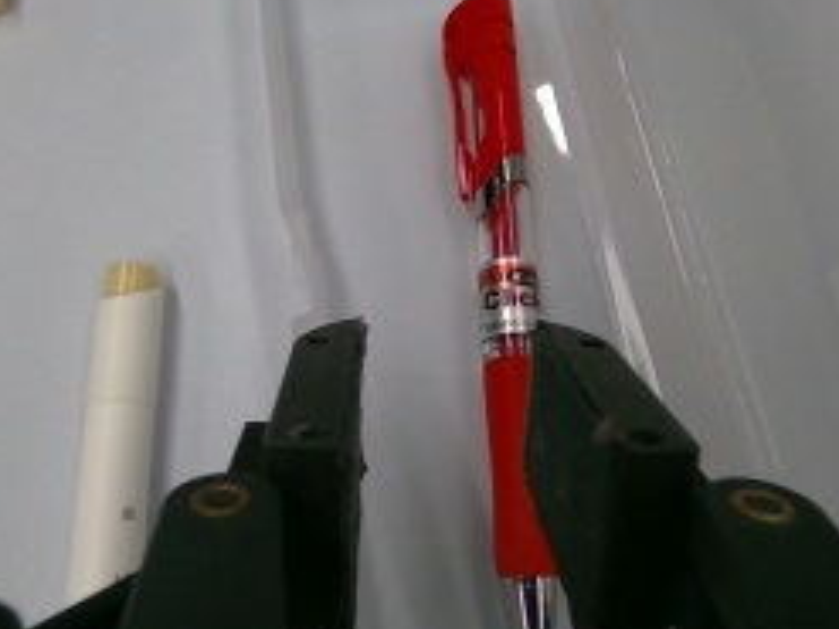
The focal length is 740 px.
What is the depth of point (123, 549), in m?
0.129
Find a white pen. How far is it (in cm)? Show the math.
Location: (110, 508)
Edge pixels: (86, 429), (150, 436)
Span in the image = sqrt((150 - 86)^2 + (436 - 429)^2) = 64 px
True span: about 1.1 cm
Distance from the camera = focal length * true span / span in the image = 740 * 1.1 / 64 = 12.7 cm
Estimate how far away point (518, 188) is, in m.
0.149
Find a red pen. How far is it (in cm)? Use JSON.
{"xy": [480, 52], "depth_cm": 15.8}
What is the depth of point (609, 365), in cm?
8.5
